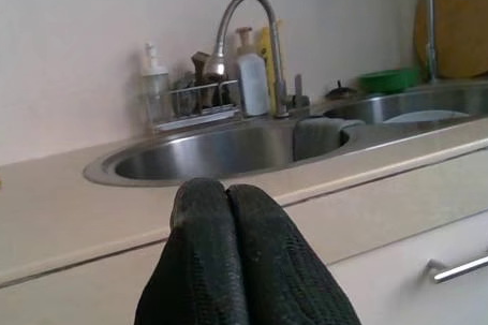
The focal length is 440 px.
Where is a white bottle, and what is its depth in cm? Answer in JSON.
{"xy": [250, 63], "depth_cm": 92.6}
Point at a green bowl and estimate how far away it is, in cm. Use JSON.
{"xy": [390, 80], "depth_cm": 98.6}
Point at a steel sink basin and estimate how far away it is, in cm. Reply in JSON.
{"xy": [462, 99], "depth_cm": 91.2}
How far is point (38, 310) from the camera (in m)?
0.339
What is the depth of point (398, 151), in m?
0.480
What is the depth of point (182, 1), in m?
0.922
